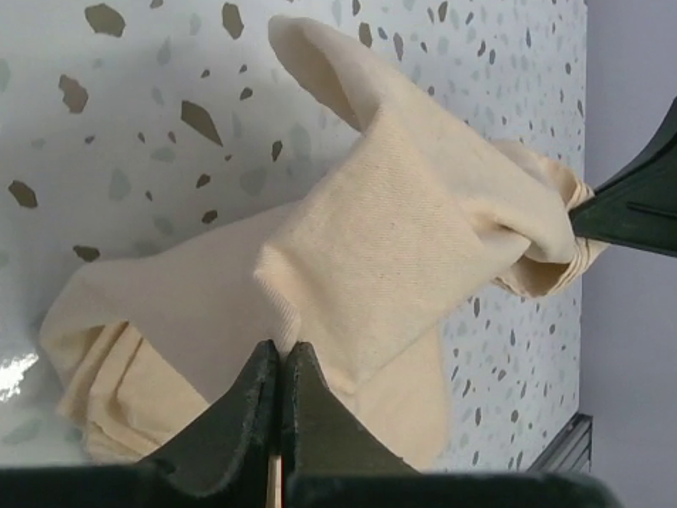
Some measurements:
In the actual world, point (x=500, y=295) is how far from point (x=219, y=385)? -> 48.6 centimeters
Looking at this photo, would you say point (x=500, y=295) is nearer to the camera than point (x=219, y=385)? Return a boolean. -> false
What distance separates point (x=409, y=163) from the camera? -> 15.1 centimeters
How far does point (x=189, y=406) lie from the point of view of this shot? -> 27.5 centimeters
Looking at this photo, is point (x=488, y=3) farther from the camera than point (x=183, y=139)? Return a boolean. -> true
Let me know the depth of point (x=183, y=48). -> 28.2 centimeters
